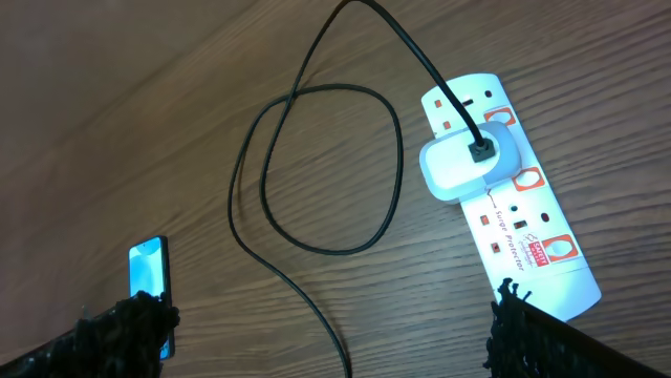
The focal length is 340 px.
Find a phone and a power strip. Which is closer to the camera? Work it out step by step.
Phone: pixel (148, 253), depth ≈ 47.6 cm
Power strip: pixel (520, 230), depth ≈ 25.2 cm
Depths: 25.2 < 47.6
Closer to the camera: power strip
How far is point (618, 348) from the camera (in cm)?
23.5
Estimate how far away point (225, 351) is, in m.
0.396
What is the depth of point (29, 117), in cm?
61.3
